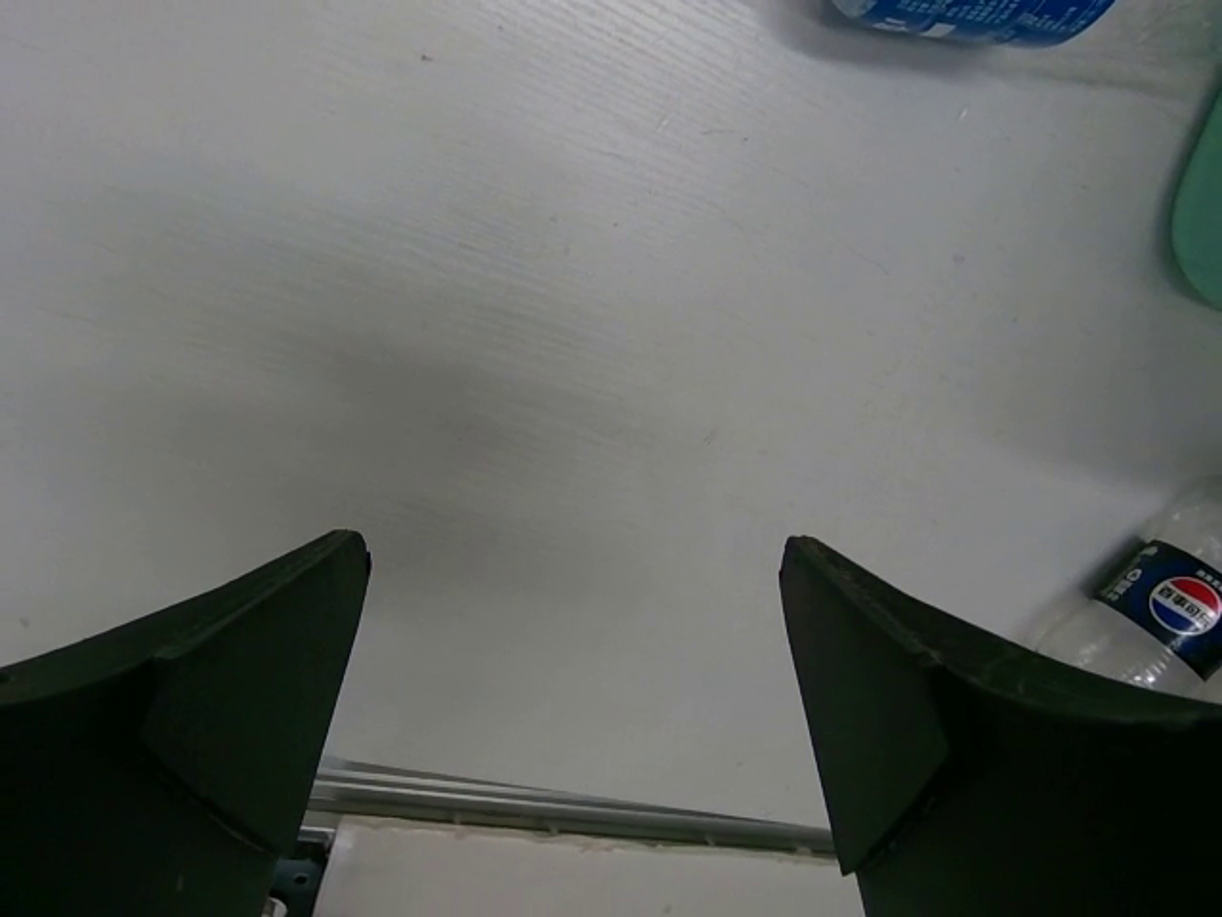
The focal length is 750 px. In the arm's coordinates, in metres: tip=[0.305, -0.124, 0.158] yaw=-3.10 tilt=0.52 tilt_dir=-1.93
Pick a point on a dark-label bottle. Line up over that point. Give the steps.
Dark-label bottle: at (1161, 612)
Spot straight below the gripper: (500, 358)
Gap right in the image ≈ 0.298 m
Gap up in the image ≈ -0.127 m
Image right, in the arm's axes = (cos(yaw), sin(yaw)) = (cos(-3.10), sin(-3.10)) = (-0.999, -0.042)
Image up, in the arm's axes = (-sin(yaw), cos(yaw)) = (0.042, -0.999)
Move = gap right · image right + gap up · image up = 0.298 · (-0.999, -0.042) + (-0.127) · (0.042, -0.999) = (-0.303, 0.114) m
New position = tip + move = (0.305, -0.124) + (-0.303, 0.114) = (0.002, -0.010) m
Distance to move = √((-0.303)² + 0.114²) = 0.324 m
Lined up already (within 0.02 m)? 0.324 ≥ 0.02, so no
